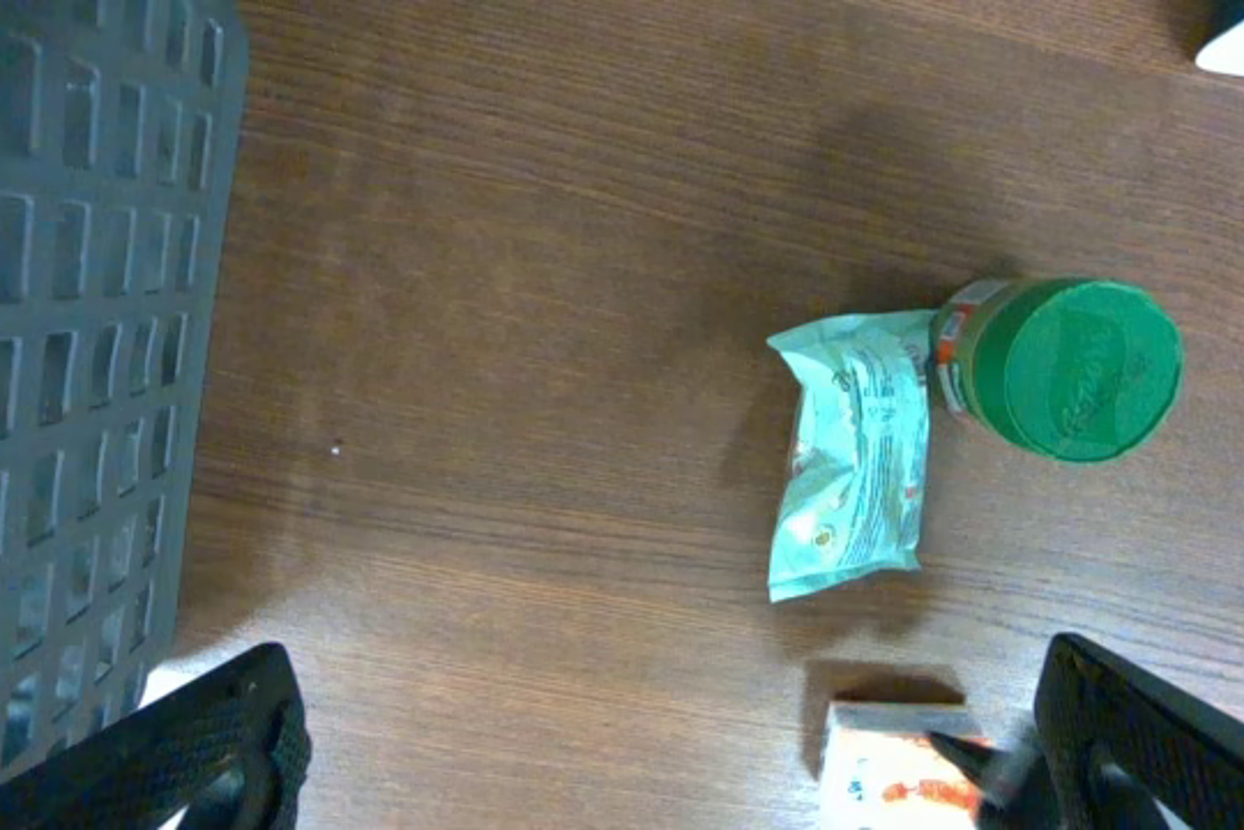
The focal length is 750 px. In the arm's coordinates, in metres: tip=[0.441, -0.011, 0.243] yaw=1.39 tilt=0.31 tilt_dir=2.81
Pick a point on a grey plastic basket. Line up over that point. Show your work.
Grey plastic basket: pixel (86, 84)
Where the gripper would land: (646, 408)
Gap right in the image ≈ -0.163 m
Gap up in the image ≈ 0.108 m
Image right, in the arm's axes = (cos(yaw), sin(yaw)) = (cos(1.39), sin(1.39)) = (0.180, 0.984)
Image up, in the arm's axes = (-sin(yaw), cos(yaw)) = (-0.984, 0.180)
Move = gap right × image right + gap up × image up = -0.163 × (0.180, 0.984) + 0.108 × (-0.984, 0.180) = (-0.136, -0.141) m
Goal = tip + move = (0.441, -0.011) + (-0.136, -0.141) = (0.305, -0.152) m
Length of the move = √((-0.136)² + (-0.141)²) = 0.196 m
Already lined up (within 0.02 m)? 0.196 ≥ 0.02, so no
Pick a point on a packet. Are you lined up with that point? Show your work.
Packet: pixel (853, 356)
Where the gripper would land: (646, 408)
Gap right in the image ≈ 0.081 m
Gap up in the image ≈ 0.028 m
Image right, in the arm's axes = (cos(yaw), sin(yaw)) = (cos(1.39), sin(1.39)) = (0.180, 0.984)
Image up, in the arm's axes = (-sin(yaw), cos(yaw)) = (-0.984, 0.180)
Move = gap right × image right + gap up × image up = 0.081 × (0.180, 0.984) + 0.028 × (-0.984, 0.180) = (-0.013, 0.085) m
Goal = tip + move = (0.441, -0.011) + (-0.013, 0.085) = (0.428, 0.074) m
Length of the move = √((-0.013)² + 0.085²) = 0.086 m
Lined up (within 0.02 m)? 0.086 ≥ 0.02, so no
